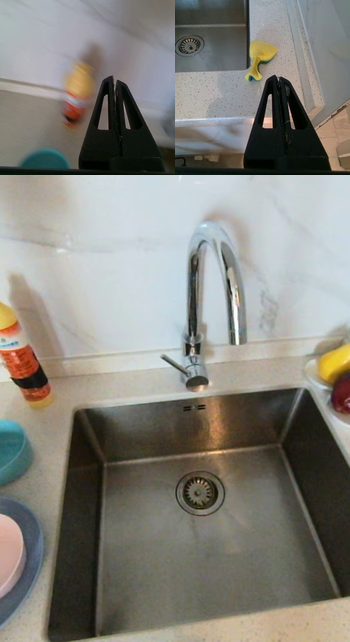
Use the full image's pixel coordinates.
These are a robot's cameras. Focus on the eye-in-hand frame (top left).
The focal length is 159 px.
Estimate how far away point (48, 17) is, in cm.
28.5
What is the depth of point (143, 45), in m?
0.31
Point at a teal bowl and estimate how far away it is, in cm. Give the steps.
Location: (45, 159)
Edge pixels: (25, 158), (66, 158)
Span in the image = 66 - 25 = 41 px
True span ~ 9.5 cm
Distance = focal length * true span / span in the image = 159 * 9.5 / 41 = 36.8 cm
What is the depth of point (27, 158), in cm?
35.8
